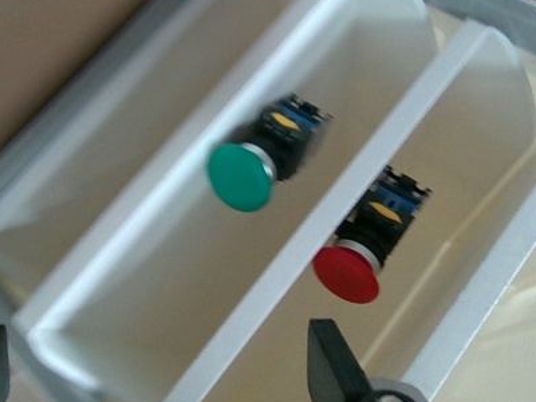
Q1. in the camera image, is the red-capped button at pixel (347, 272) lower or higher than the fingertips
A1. higher

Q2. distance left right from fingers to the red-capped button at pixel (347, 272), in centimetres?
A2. 8.9cm right

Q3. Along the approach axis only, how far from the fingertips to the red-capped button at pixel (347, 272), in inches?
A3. about 3.9in

